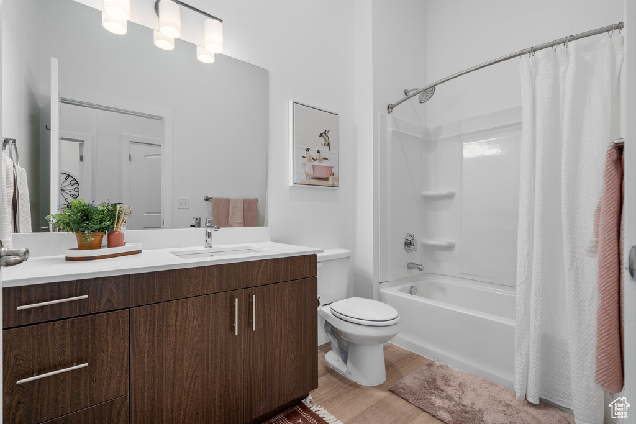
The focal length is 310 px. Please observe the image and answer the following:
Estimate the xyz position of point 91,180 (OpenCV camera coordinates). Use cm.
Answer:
(-106, -15, 148)

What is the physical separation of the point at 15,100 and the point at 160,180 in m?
0.62

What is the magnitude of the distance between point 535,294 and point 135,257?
191cm

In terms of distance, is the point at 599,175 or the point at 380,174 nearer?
the point at 599,175

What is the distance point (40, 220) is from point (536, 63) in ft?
8.27

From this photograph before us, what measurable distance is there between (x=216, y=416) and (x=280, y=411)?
38 cm

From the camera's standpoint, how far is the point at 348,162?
256 centimetres

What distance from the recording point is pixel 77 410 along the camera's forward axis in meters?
1.01

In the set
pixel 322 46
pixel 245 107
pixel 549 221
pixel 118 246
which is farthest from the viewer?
pixel 322 46

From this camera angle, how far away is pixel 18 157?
126cm

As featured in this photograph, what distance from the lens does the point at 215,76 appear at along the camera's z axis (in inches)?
73.4

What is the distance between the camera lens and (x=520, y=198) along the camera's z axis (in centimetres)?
168

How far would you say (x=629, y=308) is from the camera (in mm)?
631

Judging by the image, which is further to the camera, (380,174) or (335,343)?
(380,174)

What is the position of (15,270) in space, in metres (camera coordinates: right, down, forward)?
(-0.98, 0.19, 1.02)

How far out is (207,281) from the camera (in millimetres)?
1271

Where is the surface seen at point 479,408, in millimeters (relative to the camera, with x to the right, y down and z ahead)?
(811, 984, 1577)

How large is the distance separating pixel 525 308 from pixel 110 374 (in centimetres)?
187

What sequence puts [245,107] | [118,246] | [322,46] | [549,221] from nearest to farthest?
[118,246] → [549,221] → [245,107] → [322,46]

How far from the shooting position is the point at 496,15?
250cm

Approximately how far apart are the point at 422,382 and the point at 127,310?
5.22ft

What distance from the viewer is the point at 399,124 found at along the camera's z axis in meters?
2.58

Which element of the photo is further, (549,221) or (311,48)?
(311,48)
